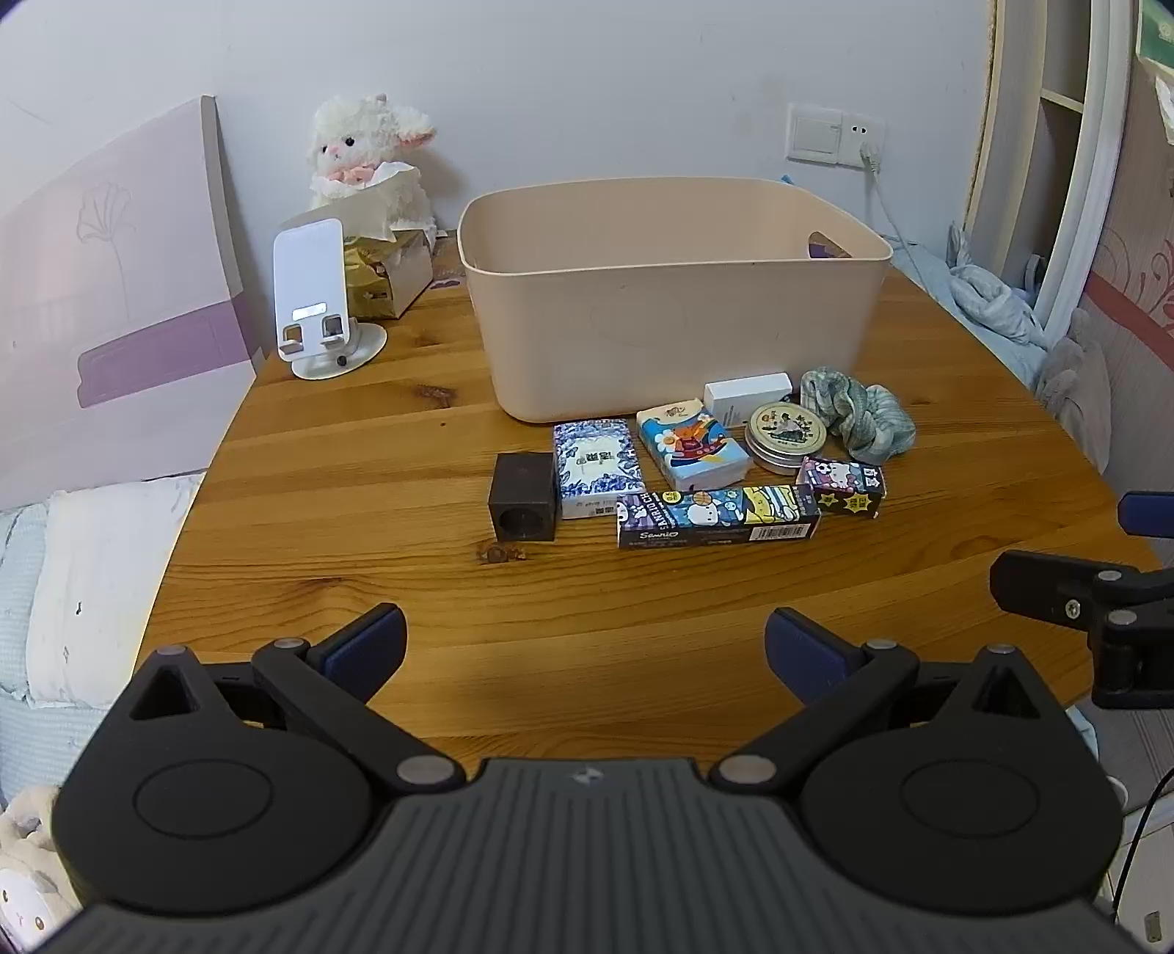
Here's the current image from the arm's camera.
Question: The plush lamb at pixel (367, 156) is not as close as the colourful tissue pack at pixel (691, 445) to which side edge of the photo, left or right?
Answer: right

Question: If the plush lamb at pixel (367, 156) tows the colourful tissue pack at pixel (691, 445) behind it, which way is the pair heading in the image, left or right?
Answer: left

